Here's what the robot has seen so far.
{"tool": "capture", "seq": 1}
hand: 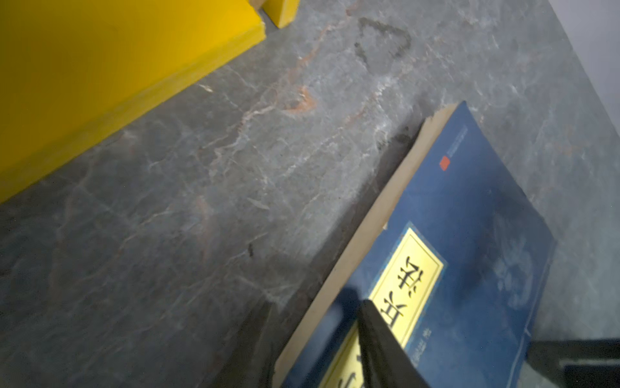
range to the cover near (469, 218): 13 cm
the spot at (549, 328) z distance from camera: 16 cm
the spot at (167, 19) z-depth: 9 cm
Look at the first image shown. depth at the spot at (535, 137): 19 cm
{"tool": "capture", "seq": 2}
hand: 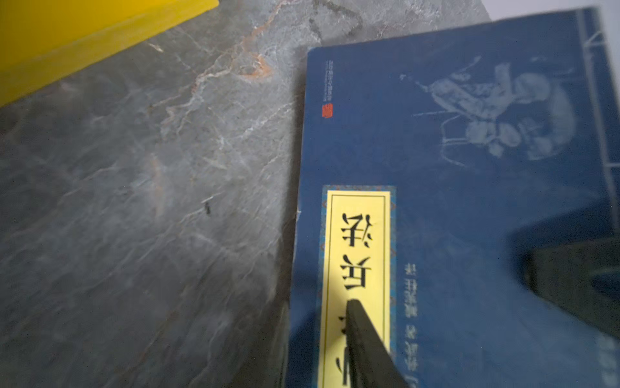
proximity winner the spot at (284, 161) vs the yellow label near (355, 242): the yellow label near (355, 242)
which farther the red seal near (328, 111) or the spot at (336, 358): the red seal near (328, 111)
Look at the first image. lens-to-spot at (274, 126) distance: 11 cm
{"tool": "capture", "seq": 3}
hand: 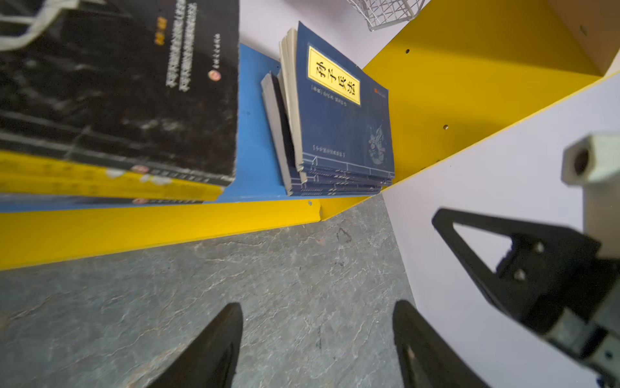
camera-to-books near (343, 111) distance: 26 cm
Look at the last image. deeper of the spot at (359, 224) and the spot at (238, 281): the spot at (359, 224)
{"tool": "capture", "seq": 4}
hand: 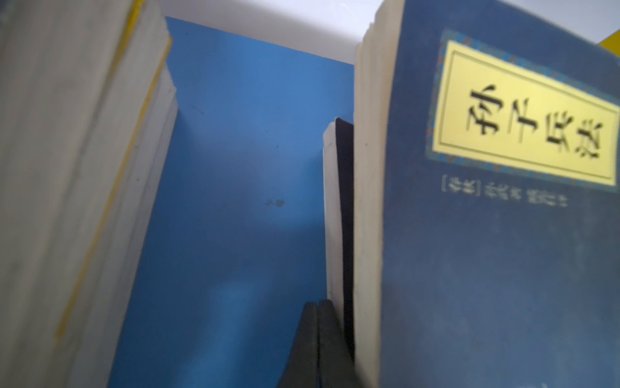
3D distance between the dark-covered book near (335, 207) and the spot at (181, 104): 10 cm
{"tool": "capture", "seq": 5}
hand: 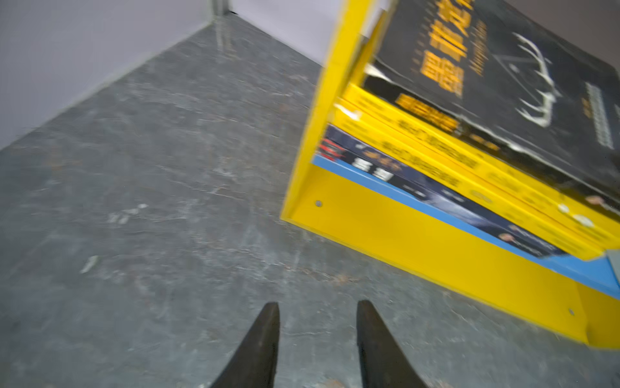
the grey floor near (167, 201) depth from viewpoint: 27 cm
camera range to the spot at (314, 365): 23 cm
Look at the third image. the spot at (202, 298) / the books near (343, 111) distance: 28 cm
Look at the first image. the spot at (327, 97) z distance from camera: 12 cm
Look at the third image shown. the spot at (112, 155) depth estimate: 9 cm
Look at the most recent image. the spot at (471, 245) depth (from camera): 35 cm
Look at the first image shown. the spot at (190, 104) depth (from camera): 10 cm
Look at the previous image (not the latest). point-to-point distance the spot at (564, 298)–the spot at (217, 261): 14 cm
